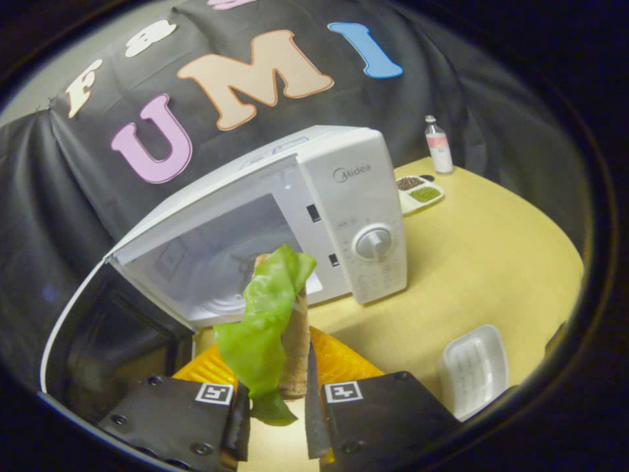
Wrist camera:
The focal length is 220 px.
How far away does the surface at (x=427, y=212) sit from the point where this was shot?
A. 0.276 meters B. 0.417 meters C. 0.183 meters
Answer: B
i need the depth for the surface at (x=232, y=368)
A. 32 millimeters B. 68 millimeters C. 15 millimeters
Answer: B
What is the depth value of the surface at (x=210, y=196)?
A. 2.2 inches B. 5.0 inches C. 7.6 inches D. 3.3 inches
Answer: C
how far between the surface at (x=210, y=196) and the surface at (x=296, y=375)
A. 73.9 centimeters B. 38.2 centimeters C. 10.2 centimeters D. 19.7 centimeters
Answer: D
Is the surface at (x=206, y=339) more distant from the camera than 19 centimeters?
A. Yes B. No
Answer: A
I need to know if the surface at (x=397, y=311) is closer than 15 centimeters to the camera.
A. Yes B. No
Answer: B
